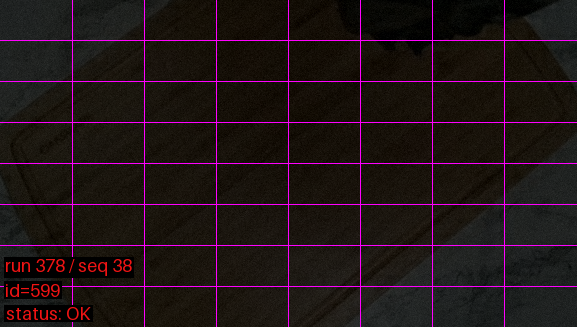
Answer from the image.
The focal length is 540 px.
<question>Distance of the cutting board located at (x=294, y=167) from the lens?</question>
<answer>The cutting board located at (x=294, y=167) sits about 0.428 meters away.</answer>
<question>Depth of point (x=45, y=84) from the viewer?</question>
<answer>0.471 meters.</answer>
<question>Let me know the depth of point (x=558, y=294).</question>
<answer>0.414 meters, roughly.</answer>
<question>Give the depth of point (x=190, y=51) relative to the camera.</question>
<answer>The camera is 0.451 meters from point (x=190, y=51).</answer>
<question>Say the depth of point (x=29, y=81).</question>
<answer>Somewhere near 0.473 meters.</answer>
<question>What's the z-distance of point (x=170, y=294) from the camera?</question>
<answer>I'd estimate 0.419 meters.</answer>
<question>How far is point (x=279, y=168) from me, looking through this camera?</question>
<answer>Roughly 0.428 meters from the viewpoint.</answer>
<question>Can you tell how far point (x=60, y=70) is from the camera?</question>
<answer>It's roughly 0.474 meters from the lens.</answer>
